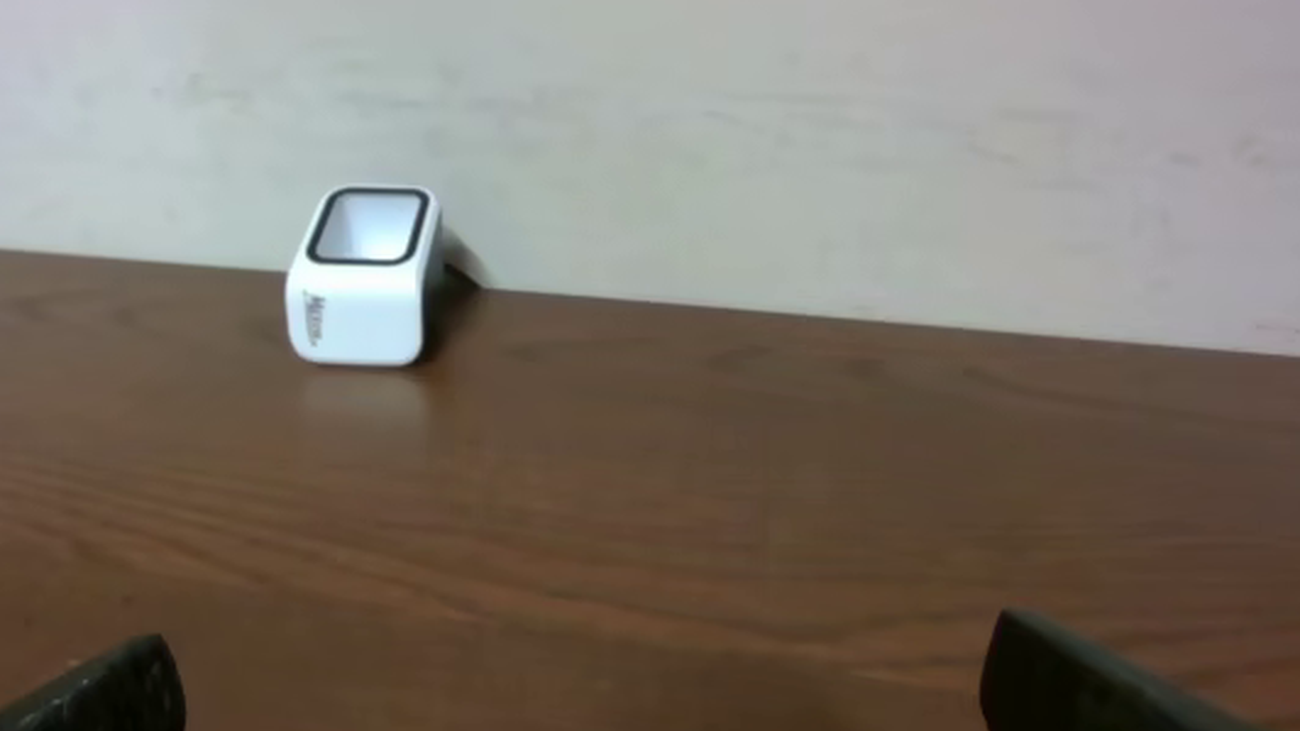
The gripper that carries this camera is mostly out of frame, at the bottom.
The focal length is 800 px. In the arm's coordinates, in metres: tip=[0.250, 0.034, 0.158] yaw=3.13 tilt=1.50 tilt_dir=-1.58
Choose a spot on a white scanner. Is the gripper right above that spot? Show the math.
White scanner: pixel (370, 275)
Going straight down, the gripper lands: below the picture
Error right in the picture ≈ -0.122 m
Error up in the picture ≈ 0.388 m
Picture right, in the arm's axes = (cos(yaw), sin(yaw)) = (cos(3.13), sin(3.13)) = (-1.000, 0.012)
Picture up, in the arm's axes = (-sin(yaw), cos(yaw)) = (-0.012, -1.000)
Move = error right · picture right + error up · picture up = -0.122 · (-1.000, 0.012) + 0.388 · (-0.012, -1.000) = (0.117, -0.389) m
Target = tip + move = (0.250, 0.034) + (0.117, -0.389) = (0.367, -0.355) m
Length of the move = √(0.117² + (-0.389)²) = 0.406 m
Lined up (within 0.02 m)? 0.406 ≥ 0.02, so no
